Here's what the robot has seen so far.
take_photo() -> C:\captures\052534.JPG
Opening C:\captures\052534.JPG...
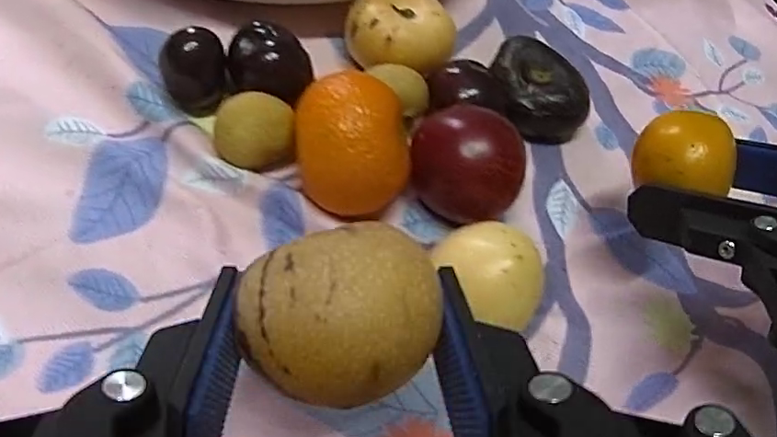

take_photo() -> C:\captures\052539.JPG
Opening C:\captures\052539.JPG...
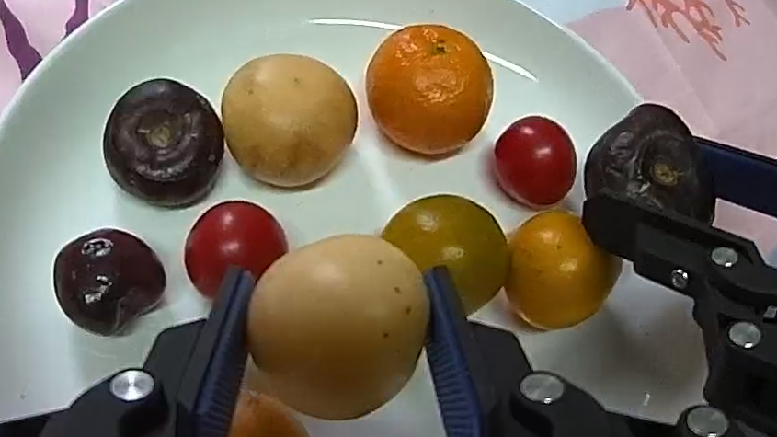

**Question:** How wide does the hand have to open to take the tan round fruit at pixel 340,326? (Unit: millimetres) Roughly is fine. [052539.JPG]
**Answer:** 34 mm

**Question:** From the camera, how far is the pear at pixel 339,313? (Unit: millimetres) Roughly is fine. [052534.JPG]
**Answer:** 93 mm

